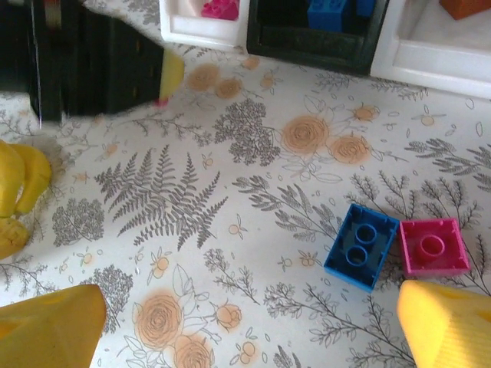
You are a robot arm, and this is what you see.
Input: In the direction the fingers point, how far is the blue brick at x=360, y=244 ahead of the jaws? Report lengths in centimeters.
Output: 9.2cm
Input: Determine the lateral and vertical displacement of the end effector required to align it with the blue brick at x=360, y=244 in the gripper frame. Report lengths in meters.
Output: 0.075m right; 0.049m down
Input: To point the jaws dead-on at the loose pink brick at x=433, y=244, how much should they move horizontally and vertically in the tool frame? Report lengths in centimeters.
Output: 11.5cm right; 4.1cm down
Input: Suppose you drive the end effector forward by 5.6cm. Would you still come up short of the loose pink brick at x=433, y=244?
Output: yes
